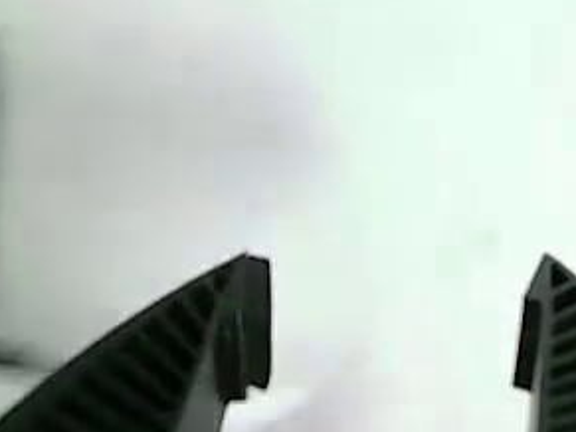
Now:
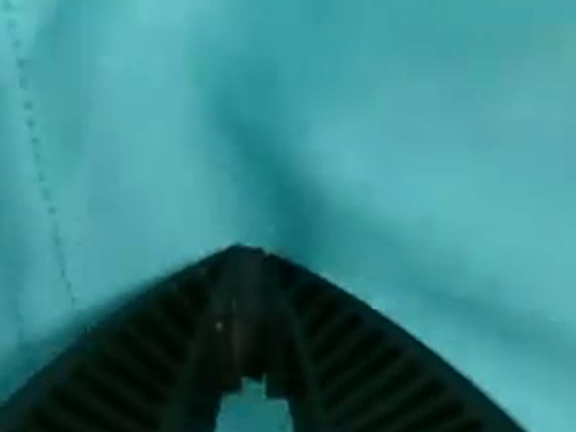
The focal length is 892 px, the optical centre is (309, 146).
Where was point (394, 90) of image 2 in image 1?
out of view
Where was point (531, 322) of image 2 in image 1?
out of view
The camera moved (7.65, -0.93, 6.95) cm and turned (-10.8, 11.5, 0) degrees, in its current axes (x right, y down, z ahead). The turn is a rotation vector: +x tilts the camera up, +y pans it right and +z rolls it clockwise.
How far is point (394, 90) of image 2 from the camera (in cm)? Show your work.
Match in image 1: out of view, so can't triangulate
Depth by eye ≈ 12.0 cm
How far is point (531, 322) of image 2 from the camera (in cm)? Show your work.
Match in image 1: out of view, so can't triangulate
Depth by eye ≈ 13.1 cm
